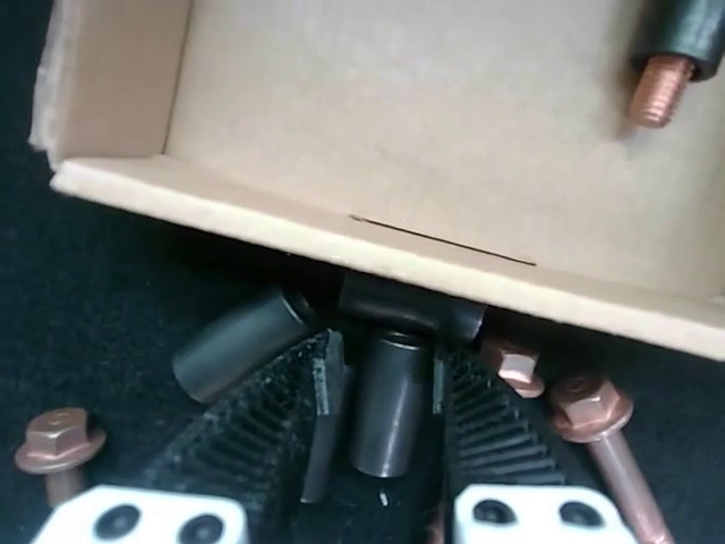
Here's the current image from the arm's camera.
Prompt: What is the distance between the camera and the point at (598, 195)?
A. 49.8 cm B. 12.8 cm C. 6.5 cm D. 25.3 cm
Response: B.

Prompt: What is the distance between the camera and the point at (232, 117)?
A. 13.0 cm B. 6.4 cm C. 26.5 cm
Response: A.

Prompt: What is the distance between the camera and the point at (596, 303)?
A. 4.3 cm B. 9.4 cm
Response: B.

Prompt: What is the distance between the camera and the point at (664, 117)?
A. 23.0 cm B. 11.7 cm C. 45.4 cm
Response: B.

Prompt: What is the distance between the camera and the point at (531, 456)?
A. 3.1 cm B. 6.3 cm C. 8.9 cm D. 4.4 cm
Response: C.

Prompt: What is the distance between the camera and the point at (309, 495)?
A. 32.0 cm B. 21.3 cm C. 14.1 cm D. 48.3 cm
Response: C.

